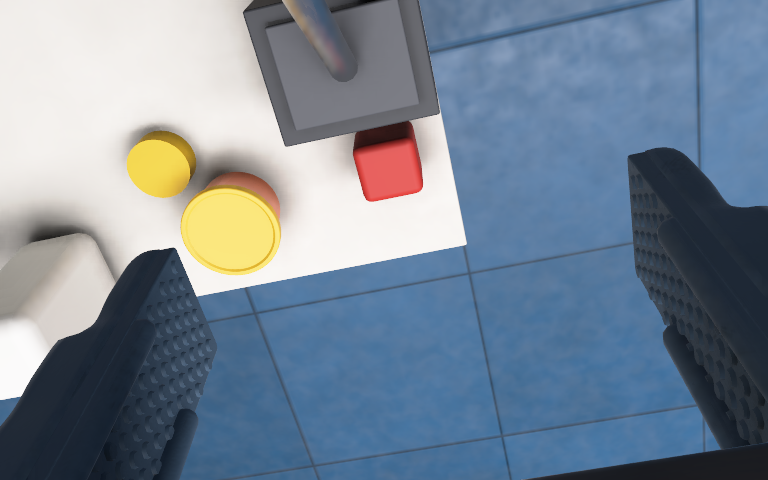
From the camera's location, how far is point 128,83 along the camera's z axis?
70.4cm

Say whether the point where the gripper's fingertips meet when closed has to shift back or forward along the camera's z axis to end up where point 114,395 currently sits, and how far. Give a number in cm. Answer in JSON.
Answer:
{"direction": "back", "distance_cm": 4.1}

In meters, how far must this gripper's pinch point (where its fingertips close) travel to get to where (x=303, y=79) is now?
0.463

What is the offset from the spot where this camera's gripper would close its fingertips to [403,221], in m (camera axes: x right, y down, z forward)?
(0.016, -0.024, 0.621)

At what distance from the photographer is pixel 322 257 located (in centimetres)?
79.8

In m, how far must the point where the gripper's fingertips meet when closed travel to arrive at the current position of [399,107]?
0.462

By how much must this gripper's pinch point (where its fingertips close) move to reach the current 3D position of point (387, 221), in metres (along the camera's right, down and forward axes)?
(-0.001, -0.024, 0.621)

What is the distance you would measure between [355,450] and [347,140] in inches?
50.76

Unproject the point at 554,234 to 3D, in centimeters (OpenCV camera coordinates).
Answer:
(36.7, -1.2, 152.9)

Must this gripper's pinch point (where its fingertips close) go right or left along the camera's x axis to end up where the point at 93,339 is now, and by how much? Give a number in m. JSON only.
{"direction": "left", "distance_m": 0.055}

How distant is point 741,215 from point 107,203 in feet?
2.453

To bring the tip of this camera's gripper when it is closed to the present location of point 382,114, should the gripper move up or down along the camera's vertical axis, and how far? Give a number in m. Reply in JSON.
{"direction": "up", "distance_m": 0.112}

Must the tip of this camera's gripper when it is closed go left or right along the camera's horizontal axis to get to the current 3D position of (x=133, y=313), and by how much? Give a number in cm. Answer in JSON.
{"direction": "left", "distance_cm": 5.1}

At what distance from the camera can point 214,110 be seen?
28.19 inches

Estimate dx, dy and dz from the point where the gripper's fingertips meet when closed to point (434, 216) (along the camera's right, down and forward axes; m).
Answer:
(0.050, -0.029, 0.618)

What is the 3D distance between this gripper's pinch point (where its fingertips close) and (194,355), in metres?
0.049

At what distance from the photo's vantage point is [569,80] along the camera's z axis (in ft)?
4.480

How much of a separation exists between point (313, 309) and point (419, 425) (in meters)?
0.434

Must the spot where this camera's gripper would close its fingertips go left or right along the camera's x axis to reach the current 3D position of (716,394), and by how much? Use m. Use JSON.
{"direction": "right", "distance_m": 0.047}

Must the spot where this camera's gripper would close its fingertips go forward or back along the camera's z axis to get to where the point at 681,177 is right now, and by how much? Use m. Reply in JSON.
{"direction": "back", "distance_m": 0.027}
